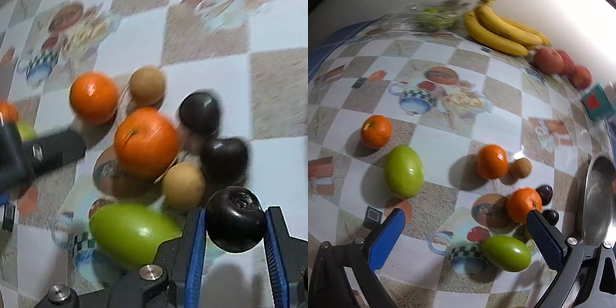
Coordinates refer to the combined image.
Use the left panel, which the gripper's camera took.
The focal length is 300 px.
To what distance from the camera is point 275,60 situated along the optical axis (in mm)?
174

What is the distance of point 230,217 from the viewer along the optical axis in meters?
0.107

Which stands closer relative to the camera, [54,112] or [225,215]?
[225,215]

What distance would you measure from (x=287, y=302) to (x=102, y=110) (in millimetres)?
170

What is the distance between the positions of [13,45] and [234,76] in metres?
0.306

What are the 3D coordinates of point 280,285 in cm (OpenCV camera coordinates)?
(3.2, 3.6, 7.1)

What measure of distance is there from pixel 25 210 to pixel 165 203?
0.139m

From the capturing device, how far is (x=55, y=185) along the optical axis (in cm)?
23.6

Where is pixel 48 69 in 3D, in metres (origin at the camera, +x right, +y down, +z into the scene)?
(-0.112, -0.083, 0.287)

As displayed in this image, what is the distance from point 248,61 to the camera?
0.184 meters

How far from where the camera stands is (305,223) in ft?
0.465

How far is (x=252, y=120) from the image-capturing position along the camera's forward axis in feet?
0.564

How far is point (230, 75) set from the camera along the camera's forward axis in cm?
18.7

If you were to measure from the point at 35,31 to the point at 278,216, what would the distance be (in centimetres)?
34.5

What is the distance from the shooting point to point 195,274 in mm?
82

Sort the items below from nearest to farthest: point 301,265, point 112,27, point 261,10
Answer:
1. point 301,265
2. point 261,10
3. point 112,27

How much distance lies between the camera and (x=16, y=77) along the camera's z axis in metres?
0.317

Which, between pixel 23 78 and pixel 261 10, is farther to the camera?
pixel 23 78

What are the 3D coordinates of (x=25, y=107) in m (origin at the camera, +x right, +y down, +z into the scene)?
(-0.136, -0.045, 0.290)

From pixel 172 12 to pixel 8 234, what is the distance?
0.797 feet

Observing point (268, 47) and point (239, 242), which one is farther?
point (268, 47)

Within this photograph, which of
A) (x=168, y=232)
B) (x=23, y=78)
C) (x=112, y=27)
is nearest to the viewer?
(x=168, y=232)

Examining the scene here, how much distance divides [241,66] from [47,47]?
0.720ft
